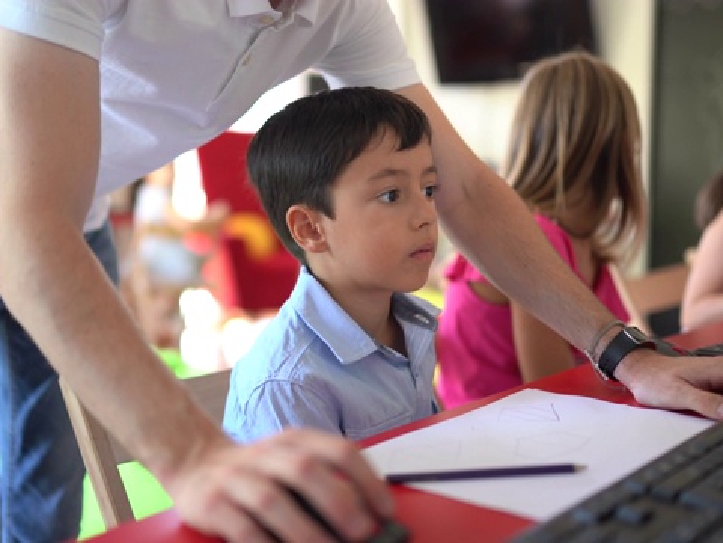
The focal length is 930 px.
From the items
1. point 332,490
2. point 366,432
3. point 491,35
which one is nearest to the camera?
point 332,490

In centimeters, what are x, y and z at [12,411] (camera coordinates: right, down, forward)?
(-47, 19, 124)

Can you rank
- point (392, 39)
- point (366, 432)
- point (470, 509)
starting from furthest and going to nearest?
point (392, 39), point (366, 432), point (470, 509)

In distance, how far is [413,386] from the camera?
41.2 inches

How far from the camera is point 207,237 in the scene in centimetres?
399

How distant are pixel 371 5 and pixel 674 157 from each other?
131 inches

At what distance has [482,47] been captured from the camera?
4427 millimetres

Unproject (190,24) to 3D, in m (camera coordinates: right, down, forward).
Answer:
(-0.17, -0.24, 0.91)

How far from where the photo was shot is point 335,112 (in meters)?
1.04

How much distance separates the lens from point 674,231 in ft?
13.8

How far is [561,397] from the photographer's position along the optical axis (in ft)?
3.00

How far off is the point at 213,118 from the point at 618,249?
900 millimetres

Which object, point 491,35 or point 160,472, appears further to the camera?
point 491,35

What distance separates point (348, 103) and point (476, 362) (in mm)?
606

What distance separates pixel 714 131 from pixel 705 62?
0.30m

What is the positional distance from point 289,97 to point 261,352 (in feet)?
12.3

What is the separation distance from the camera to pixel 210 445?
22.5 inches

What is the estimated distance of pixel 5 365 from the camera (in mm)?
1211

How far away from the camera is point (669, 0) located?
4.06 m

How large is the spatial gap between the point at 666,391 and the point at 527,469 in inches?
10.4

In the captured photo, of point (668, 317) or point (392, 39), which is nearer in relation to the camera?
point (392, 39)

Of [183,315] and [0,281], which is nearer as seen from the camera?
[0,281]

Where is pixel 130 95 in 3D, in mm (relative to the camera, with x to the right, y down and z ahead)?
(-252, -192, 1003)
